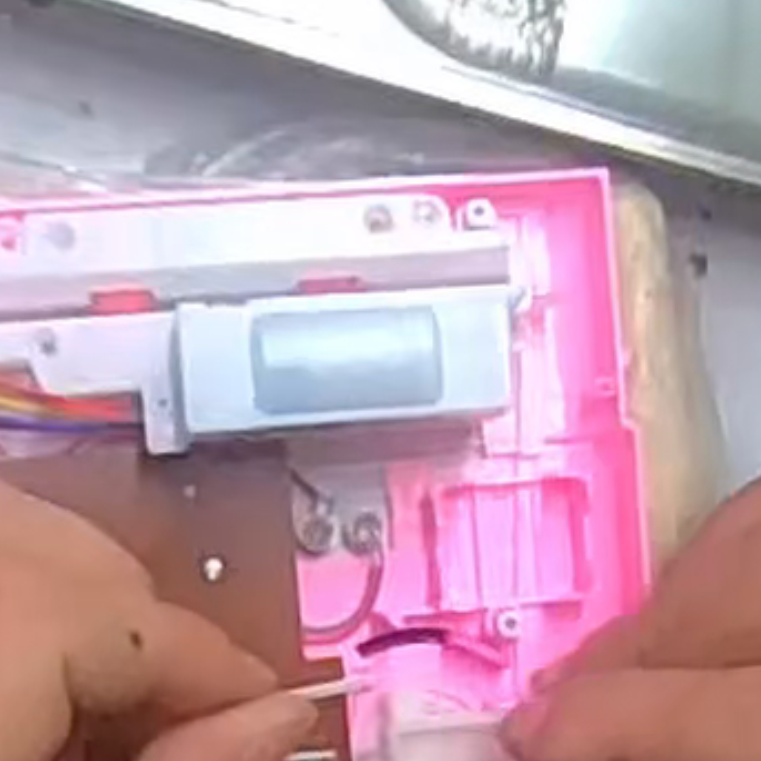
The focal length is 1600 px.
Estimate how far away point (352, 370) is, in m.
0.236
